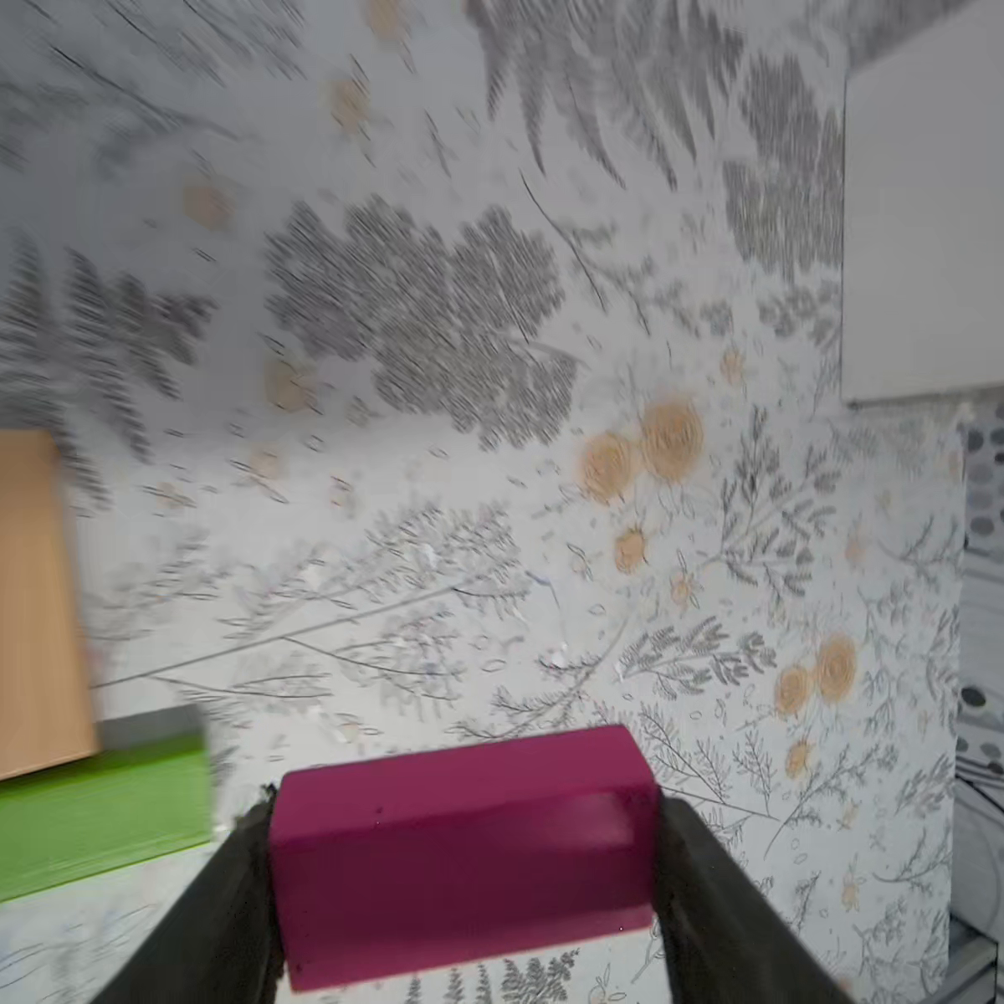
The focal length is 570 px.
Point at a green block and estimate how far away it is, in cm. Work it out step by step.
Position in the image: (74, 821)
Edges: (73, 762), (105, 870)
Size in the image = √((105 − 73)² + (870 − 762)²) = 113 px
Physical size ≈ 3.2 cm
Distance from the camera = focal length × physical size / size in the image = 570 × 3.2 / 113 = 16.1 cm
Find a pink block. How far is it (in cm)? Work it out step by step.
Position in the image: (470, 852)
Edges: (273, 885), (656, 823)
Size in the image = √((656 − 273)² + (885 − 823)²) = 388 px
Physical size ≈ 5.8 cm
Distance from the camera = focal length × physical size / size in the image = 570 × 5.8 / 388 = 8.5 cm
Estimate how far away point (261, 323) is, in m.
0.191
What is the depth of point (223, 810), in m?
0.193
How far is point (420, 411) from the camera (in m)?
0.217
